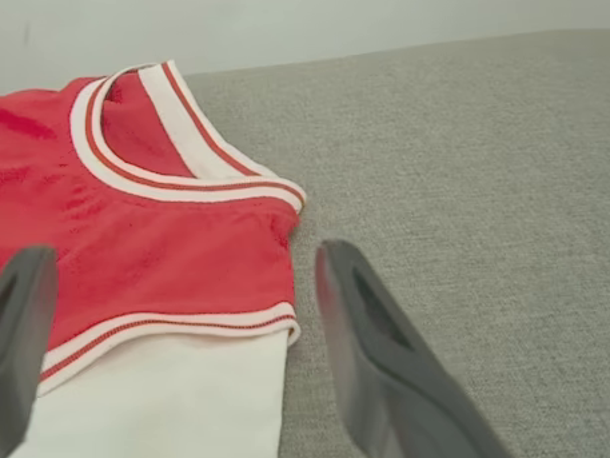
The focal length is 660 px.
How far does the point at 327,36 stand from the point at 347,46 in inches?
0.82

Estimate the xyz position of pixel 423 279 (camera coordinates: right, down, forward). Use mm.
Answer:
(43, 19, 244)

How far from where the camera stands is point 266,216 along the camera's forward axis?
250mm

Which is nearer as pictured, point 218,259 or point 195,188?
point 218,259

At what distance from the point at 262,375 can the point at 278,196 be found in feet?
0.28

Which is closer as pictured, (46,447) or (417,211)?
(46,447)

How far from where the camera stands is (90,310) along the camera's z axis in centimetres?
21.8

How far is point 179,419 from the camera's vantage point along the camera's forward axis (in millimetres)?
188

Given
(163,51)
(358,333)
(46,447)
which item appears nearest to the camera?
(358,333)

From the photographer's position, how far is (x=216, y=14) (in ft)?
1.91

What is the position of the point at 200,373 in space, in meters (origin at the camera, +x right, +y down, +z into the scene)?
(-0.032, 0.045, 0.199)

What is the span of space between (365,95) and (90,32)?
0.31 m

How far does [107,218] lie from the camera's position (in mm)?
256

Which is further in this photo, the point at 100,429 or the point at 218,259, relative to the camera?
the point at 218,259

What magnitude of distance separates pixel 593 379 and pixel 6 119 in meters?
0.29

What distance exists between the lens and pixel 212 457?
0.18 m

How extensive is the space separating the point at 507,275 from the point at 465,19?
432mm

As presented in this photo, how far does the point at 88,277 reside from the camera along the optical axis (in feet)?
0.76

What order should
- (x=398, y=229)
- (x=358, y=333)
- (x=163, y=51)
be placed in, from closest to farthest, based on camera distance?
(x=358, y=333)
(x=398, y=229)
(x=163, y=51)

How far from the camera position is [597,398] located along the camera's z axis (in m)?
0.20

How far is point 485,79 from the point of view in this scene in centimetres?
40.2

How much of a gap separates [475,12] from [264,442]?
0.53 metres

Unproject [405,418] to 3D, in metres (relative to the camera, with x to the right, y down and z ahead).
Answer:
(0.012, 0.023, 0.080)
